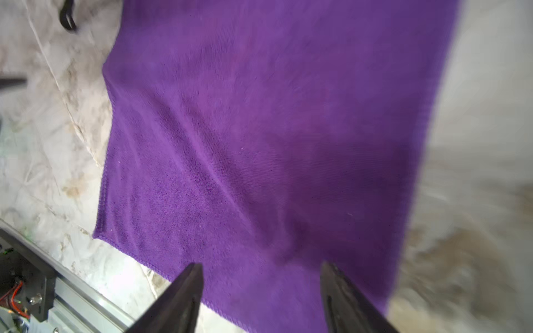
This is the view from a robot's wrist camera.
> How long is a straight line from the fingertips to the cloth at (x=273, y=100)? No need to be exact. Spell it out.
Eleven centimetres.
